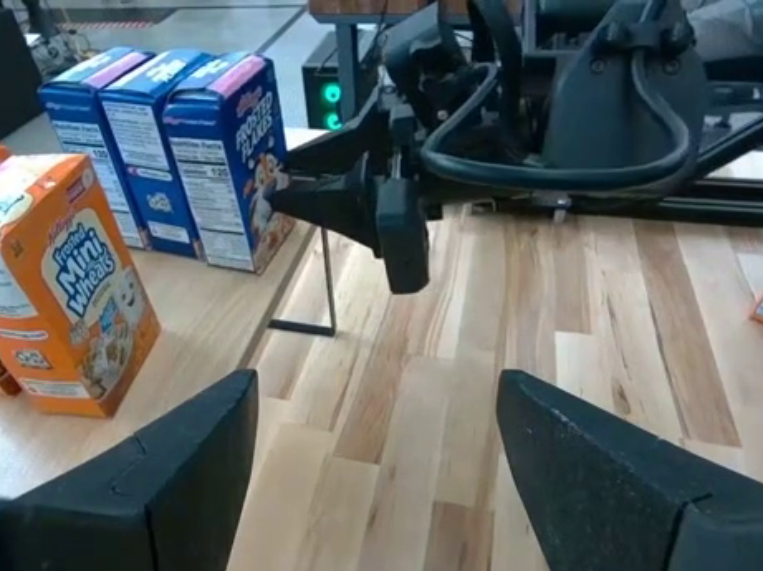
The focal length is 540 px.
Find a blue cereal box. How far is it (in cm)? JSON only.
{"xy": [224, 129], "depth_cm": 29.8}
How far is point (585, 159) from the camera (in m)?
0.222
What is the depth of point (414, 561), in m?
0.364
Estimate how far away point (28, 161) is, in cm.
25.0
